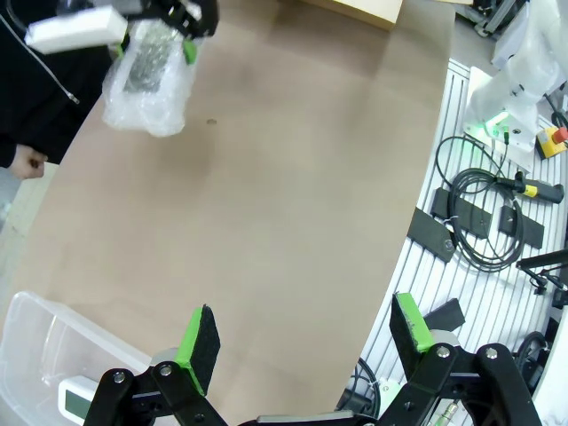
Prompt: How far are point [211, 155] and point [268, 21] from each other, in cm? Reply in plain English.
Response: About 30.8 cm, straight-line.

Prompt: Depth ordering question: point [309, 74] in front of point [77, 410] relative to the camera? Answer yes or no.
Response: no

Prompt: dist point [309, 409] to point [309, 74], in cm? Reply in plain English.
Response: Straight line: 54.4 cm.

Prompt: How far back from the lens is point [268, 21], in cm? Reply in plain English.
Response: Around 55.6 cm.

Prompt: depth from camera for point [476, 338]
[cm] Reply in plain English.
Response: Approximately 57.4 cm.

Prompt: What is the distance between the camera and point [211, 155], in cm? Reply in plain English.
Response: I'd say 49.0 cm.

